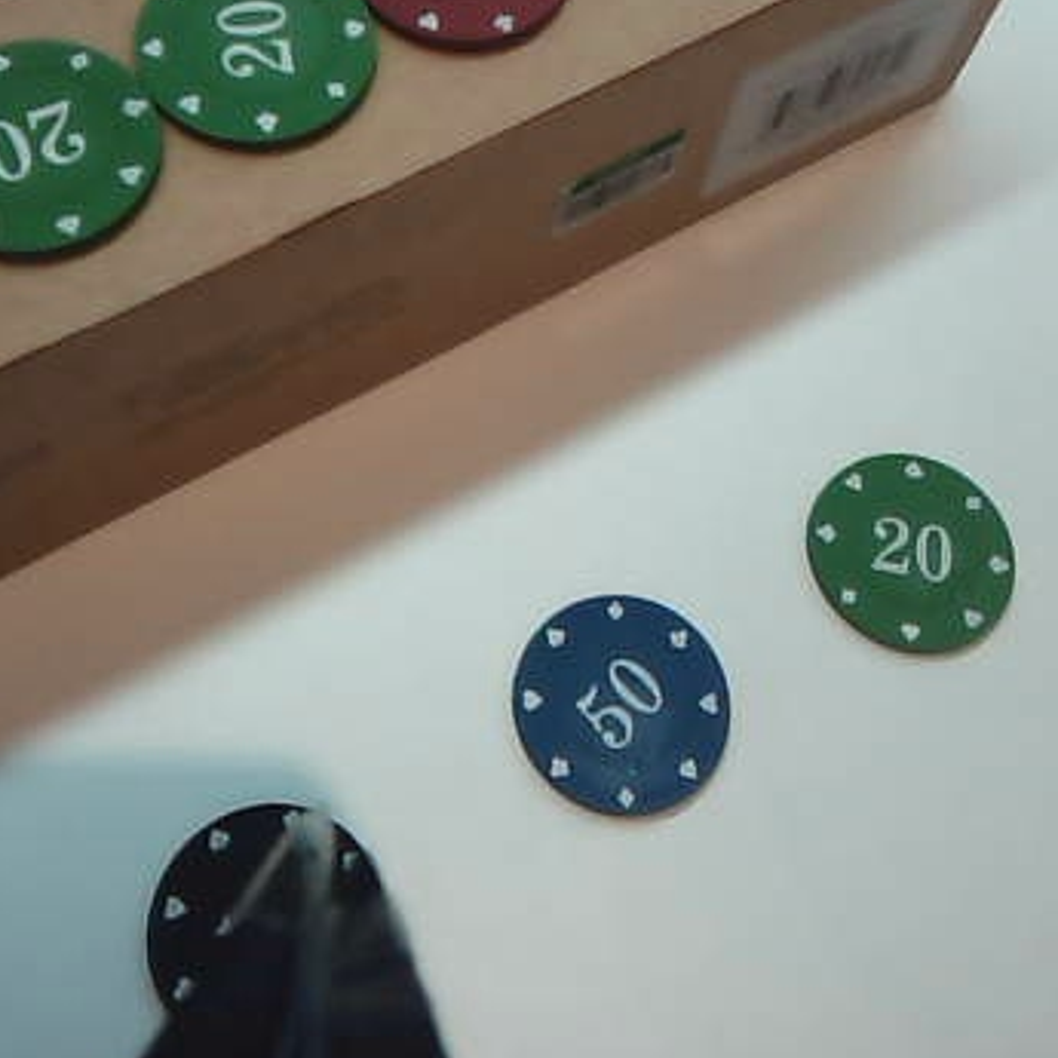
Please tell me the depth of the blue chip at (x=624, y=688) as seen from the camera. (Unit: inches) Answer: 9.8
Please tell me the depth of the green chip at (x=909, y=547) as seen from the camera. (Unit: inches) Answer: 10.4
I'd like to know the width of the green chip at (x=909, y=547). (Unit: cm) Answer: 3.9
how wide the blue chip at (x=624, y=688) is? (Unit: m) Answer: 0.039
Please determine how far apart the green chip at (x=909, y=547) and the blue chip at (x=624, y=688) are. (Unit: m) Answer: 0.062
